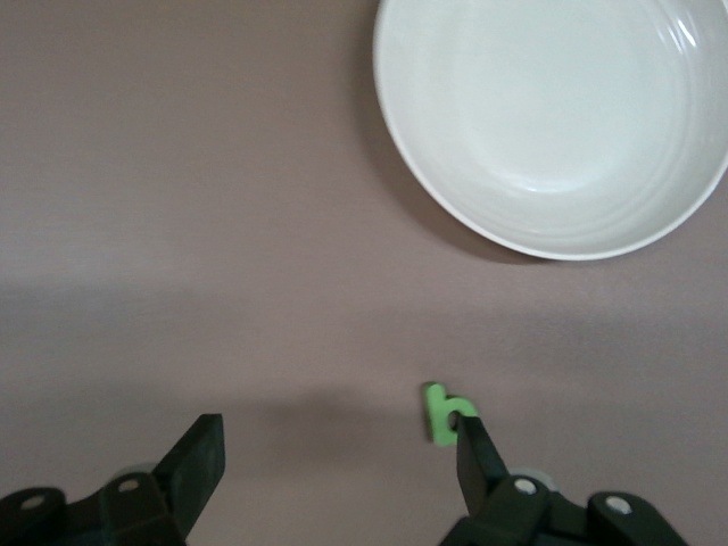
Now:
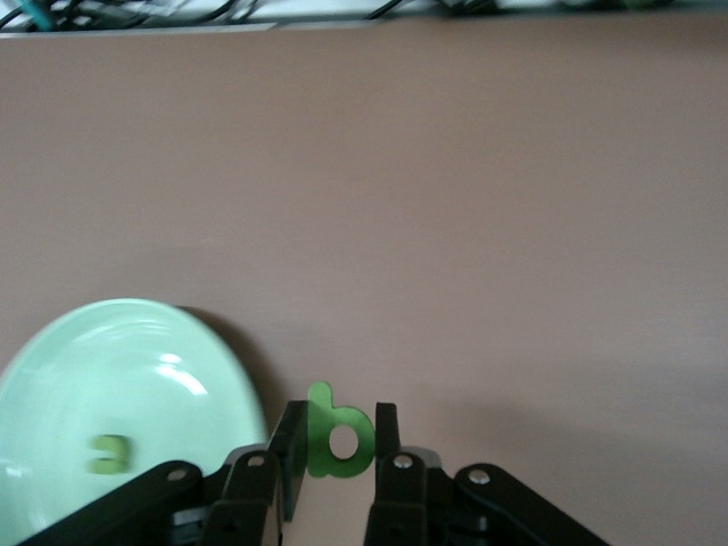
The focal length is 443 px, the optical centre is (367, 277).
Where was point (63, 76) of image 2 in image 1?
out of view
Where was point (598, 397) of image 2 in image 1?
[180, 204]
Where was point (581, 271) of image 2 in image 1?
[171, 72]
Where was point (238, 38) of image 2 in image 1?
out of view
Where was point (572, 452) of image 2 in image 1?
[150, 260]
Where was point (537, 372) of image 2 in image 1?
[117, 180]
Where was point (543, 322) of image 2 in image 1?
[126, 126]
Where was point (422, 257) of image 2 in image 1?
out of view
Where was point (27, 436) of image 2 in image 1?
out of view
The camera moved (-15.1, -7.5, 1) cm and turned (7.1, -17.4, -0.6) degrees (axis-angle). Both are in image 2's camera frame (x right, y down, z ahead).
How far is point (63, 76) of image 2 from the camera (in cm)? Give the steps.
In image 1: out of view, so can't triangulate
Depth ≈ 36.1 cm
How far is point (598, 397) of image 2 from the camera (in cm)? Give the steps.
In image 1: (180, 204)
Lens distortion: small
With the camera's turn undone = (180, 204) rotated by (-7.1, 17.4, 0.6) degrees = (326, 262)
Disparity in x = 326 - 598 = -272 px
Pixels from centre = 326 - 367 = -41 px
Depth = (focal length × move right - pixels from centre × move ahead) / disparity = (443 × (-15.1) - (-41) × 1) / (-272) = (-6689.3 - (-41)) / (-272) = -6648.3 / (-272) = 24.4 cm
